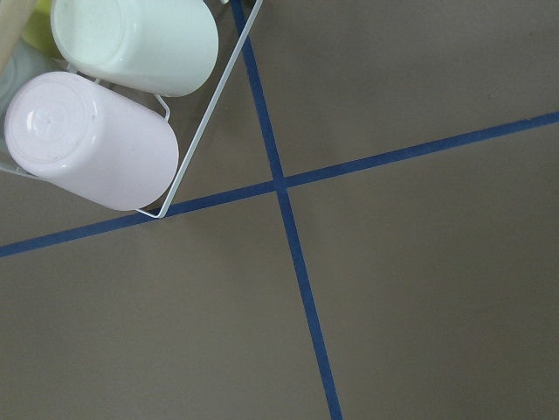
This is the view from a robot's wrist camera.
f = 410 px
Operator: How far does the camera sit from point 123,346? Measure in inches. No need to be exact. Digits only.
Robot: 14
Operator: What's the z-distance of point 175,181 from the camera? Measure in inches. No need to be exact. Digits only.
Robot: 15
Operator: Could you estimate how far point 134,190 is from the camera? Measure in inches. No need to be exact. Digits only.
Robot: 10
Operator: Between point 123,346 and point 388,277, how far is it? Measure in inches. No need to be exact. Digits only.
Robot: 10
Operator: How far apart are point 473,112 and point 516,187 in real space, point to point? Measure in inches. No need to be exact. Digits only.
Robot: 3
Operator: Could you work out the distance between point 555,398 and point 175,181? Measure in inches. No need to be exact. Digits only.
Robot: 15
